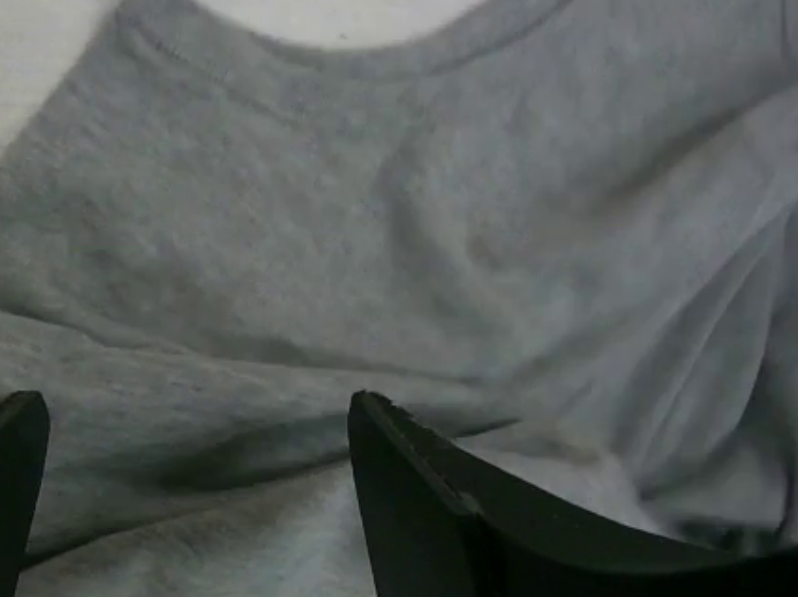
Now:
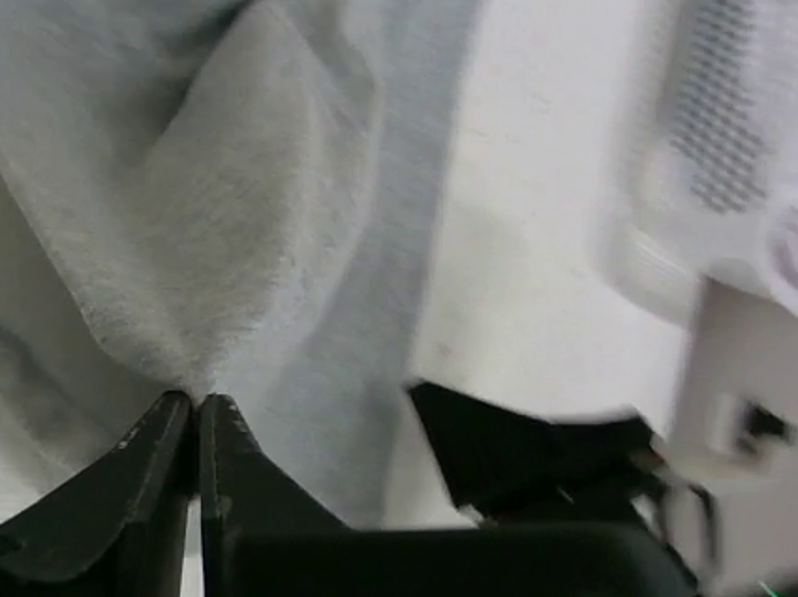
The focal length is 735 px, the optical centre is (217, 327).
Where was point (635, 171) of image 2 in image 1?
out of view
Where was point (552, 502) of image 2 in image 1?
out of view
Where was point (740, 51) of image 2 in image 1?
out of view
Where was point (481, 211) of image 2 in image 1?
out of view
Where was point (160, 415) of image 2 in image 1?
on the gripper
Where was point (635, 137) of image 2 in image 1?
out of view
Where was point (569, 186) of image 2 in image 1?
out of view
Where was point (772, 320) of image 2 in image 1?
out of view
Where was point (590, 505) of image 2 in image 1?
out of view
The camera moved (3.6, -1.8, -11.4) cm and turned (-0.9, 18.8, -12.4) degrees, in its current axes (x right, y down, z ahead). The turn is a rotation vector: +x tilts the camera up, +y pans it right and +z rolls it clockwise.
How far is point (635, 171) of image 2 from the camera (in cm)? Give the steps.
Match in image 1: out of view, so can't triangulate
Depth by eye ≈ 60.6 cm
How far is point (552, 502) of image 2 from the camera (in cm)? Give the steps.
Match in image 1: out of view, so can't triangulate
Depth by eye ≈ 36.2 cm
